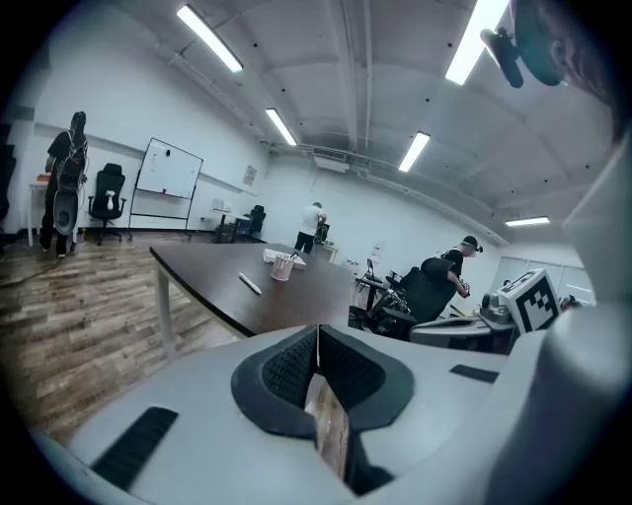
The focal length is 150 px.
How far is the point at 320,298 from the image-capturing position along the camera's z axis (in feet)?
1.97

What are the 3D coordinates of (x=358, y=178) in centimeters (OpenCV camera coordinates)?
(123.4, -219.9, 405.1)

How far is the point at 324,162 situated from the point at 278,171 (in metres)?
1.64

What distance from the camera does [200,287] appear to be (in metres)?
0.37

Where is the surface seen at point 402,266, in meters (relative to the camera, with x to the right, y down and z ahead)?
(2.436, 0.421, 3.910)

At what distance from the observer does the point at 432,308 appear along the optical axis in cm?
85.4

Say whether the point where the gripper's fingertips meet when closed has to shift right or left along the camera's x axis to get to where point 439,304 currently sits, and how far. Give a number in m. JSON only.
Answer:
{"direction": "right", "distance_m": 0.829}

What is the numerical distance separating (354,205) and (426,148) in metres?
2.33

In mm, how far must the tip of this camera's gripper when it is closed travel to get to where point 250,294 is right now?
410

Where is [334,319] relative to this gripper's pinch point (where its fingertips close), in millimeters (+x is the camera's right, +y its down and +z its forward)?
(49, 172, 363)

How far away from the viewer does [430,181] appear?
321.3cm

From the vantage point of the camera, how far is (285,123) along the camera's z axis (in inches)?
95.46

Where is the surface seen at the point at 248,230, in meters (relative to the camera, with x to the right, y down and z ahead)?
(-2.072, -0.660, 4.225)

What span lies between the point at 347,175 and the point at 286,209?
6.948ft

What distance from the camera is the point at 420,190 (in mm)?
3452

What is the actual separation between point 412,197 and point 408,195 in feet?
0.43

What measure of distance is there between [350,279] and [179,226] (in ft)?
11.86

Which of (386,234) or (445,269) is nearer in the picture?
(445,269)

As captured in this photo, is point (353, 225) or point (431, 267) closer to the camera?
point (431, 267)

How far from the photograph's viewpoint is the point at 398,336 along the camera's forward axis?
814 millimetres

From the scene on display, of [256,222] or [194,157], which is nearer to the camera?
[194,157]

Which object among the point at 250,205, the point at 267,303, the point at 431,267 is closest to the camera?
the point at 267,303

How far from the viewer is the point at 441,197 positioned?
3.31 m

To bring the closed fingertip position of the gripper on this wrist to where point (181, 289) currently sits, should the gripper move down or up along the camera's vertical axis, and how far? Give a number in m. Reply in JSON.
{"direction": "down", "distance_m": 0.056}

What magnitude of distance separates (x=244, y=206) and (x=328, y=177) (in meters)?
2.75

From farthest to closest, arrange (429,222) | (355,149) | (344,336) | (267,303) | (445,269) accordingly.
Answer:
(429,222) > (355,149) > (445,269) > (267,303) > (344,336)

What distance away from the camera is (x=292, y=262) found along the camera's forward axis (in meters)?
0.66
